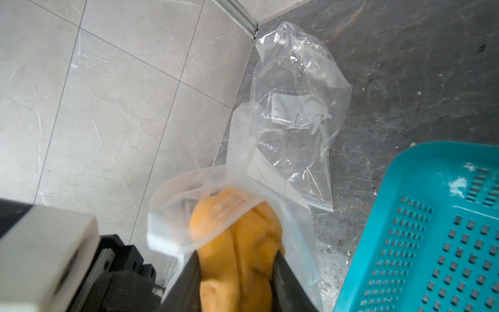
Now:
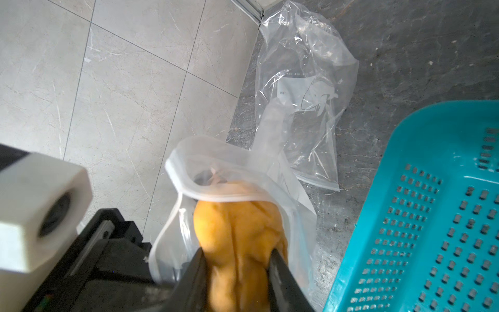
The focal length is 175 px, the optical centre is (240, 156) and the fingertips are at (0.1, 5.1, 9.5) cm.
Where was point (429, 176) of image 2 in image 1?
[422, 206]
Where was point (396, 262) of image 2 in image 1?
[391, 290]
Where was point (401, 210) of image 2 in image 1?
[396, 241]
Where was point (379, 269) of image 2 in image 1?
[375, 299]
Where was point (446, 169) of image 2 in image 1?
[436, 198]
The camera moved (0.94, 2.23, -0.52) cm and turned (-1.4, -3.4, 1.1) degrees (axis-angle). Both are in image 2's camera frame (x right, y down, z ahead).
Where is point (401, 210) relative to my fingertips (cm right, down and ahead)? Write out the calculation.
Match in image 1: (396, 241)
Lens distortion: small, but non-square pixels can throw off triangulation
Estimated depth: about 17.8 cm
Right of the camera: about 16.4 cm
Down from the camera: about 5.2 cm
From the fingertips = (right, down, depth) - fingertips = (16.4, 5.2, 17.8) - (0.1, 5.1, 9.5) = (16.3, 0.1, 8.3) cm
If I closed now, would that point be between the fingertips? no
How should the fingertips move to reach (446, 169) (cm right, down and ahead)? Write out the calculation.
Match in image 1: (436, 198)
Lens distortion: small, but non-square pixels can throw off triangulation
Estimated depth: about 18.7 cm
Right of the camera = (x - centre x) * depth / focal length = (446 - 240) * 18.7 / 175 = 22.0 cm
Down from the camera = (y - centre y) * depth / focal length = (169 - 156) * 18.7 / 175 = 1.4 cm
From the fingertips = (right, down, depth) - fingertips = (22.0, 1.4, 18.7) - (0.1, 5.1, 9.5) = (21.9, -3.7, 9.2) cm
If I closed now, would that point be between the fingertips? no
